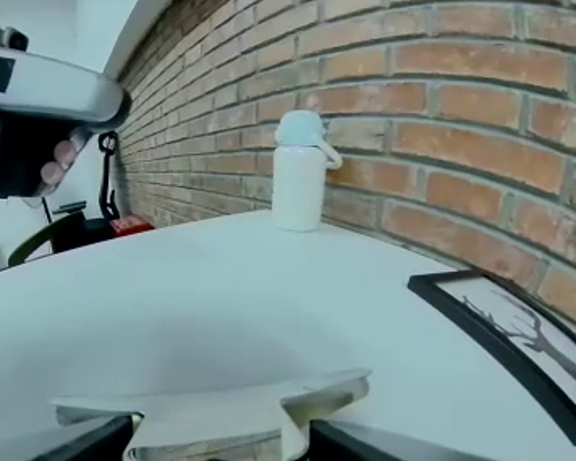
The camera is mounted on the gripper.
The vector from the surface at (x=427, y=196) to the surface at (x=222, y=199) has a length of fifty-three centimetres.
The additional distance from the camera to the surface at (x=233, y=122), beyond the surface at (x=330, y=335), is forty-five centimetres.
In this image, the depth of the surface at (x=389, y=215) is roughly thirty-nine centimetres.
